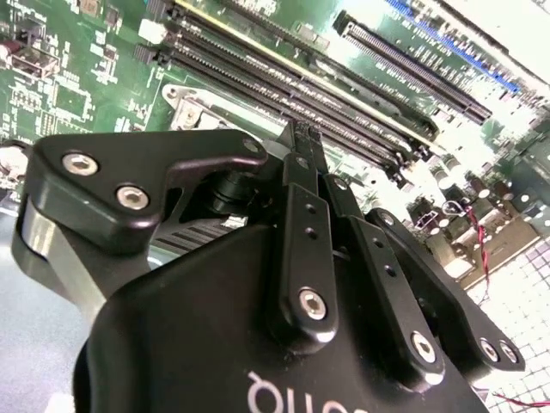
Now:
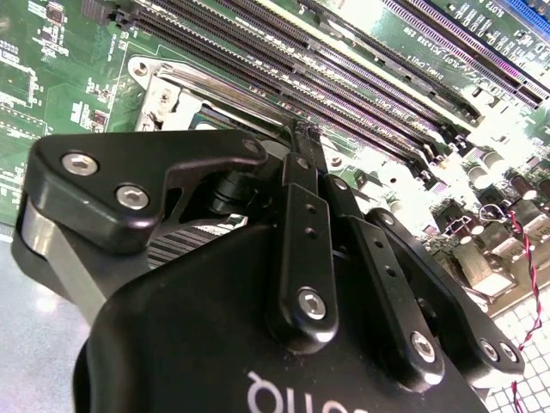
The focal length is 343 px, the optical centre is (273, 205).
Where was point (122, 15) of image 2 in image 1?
[162, 56]
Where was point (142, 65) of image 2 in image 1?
[173, 90]
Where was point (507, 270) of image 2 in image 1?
[470, 257]
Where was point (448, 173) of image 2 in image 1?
[415, 175]
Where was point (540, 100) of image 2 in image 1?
[484, 118]
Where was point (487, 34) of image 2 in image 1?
[440, 68]
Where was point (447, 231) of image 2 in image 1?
[418, 224]
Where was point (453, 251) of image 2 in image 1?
[426, 242]
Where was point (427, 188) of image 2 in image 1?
[399, 188]
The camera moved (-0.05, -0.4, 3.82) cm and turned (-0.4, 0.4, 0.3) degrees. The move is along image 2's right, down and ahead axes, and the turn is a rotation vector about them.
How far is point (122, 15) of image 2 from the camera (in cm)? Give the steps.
Match in image 1: (162, 56)
Lens distortion: small
Without the rotation = (162, 56) rotated by (0.4, -0.4, -0.3) degrees = (158, 53)
Shift in y = 53 - 15 = 38 px
Pixels from centre = 53 - 205 = -152 px
Depth = (focal length · move down - pixels from centre · move ahead) / shift = (343 · (-0.4) - (-152) · 3.82) / 38 = (-137.2 - (-580.64)) / 38 = 443.44 / 38 = 11.7 cm
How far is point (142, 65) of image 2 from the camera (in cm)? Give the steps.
Match in image 1: (173, 90)
Lens distortion: small
Without the rotation = (173, 90) rotated by (0.4, -0.4, -0.3) degrees = (170, 88)
Shift in x = 170 - 142 = 28 px
Pixels from centre = 170 - 273 = -103 px
Depth = (focal length · move right - pixels from centre · move ahead) / shift = (343 · (-0.05) - (-103) · 3.82) / 28 = (-17.15 - (-393.46)) / 28 = 376.31 / 28 = 13.4 cm
